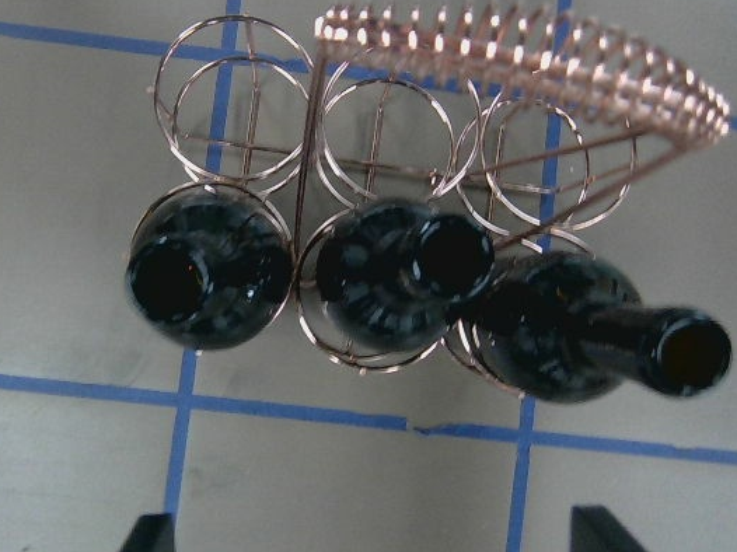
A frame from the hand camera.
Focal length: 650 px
Query: Tell me whether the bottle at (209, 269) is left or right of the end effector.
A) left B) right
Result: A) left
Query: wrist camera vertical offset from the gripper's centerline to the bottle at (209, 269)
A) up by 6.0 cm B) down by 6.0 cm
Result: A) up by 6.0 cm
Query: camera to the bottle at (209, 269) distance pls
A) 34.6 cm B) 19.3 cm
Result: B) 19.3 cm
